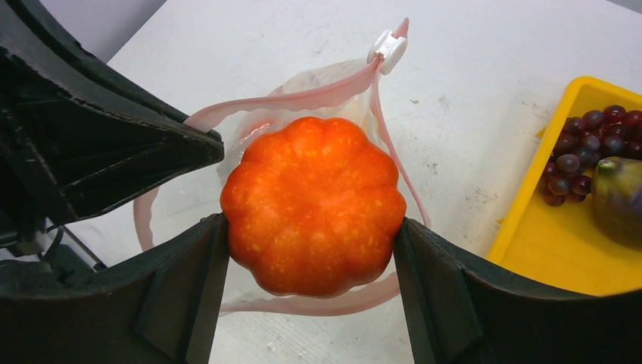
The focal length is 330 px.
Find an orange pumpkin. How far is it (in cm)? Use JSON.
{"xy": [313, 202], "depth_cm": 12.5}
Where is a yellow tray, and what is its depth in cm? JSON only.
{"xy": [551, 246], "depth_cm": 37.1}
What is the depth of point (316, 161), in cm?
13.1
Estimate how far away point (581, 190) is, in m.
0.34
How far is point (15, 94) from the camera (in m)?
0.11
